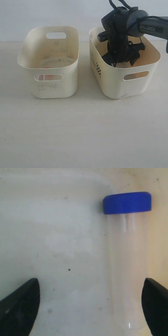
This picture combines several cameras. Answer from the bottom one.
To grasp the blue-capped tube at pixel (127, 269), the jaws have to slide right.
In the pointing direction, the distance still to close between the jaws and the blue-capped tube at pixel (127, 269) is 2.9 centimetres.
